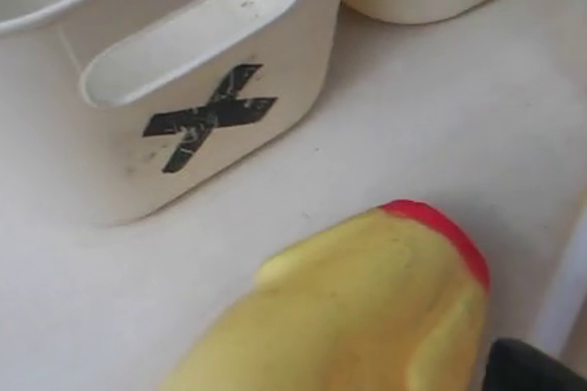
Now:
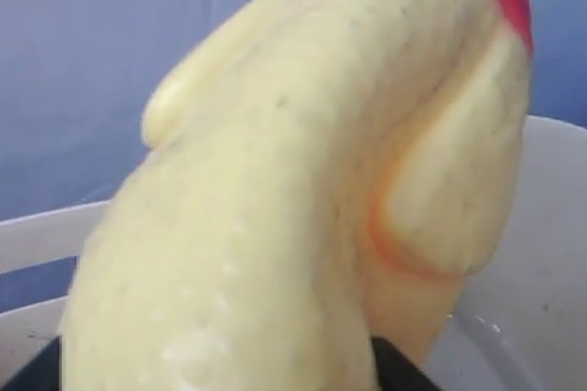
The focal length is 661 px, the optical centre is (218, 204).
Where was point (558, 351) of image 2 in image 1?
out of view
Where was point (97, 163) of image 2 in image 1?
out of view
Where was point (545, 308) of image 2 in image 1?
out of view
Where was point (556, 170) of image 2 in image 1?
out of view
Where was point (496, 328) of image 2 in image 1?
out of view
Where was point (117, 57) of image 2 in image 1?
out of view
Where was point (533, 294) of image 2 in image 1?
out of view
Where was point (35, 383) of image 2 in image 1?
on the gripper
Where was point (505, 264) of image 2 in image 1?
out of view
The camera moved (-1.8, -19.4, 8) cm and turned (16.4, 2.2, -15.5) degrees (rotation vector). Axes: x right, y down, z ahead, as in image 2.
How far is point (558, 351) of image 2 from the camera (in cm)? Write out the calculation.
In image 1: out of view, so can't triangulate
Estimated depth ≈ 36.9 cm
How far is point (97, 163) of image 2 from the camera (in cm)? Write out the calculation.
In image 1: out of view, so can't triangulate
Estimated depth ≈ 49.2 cm
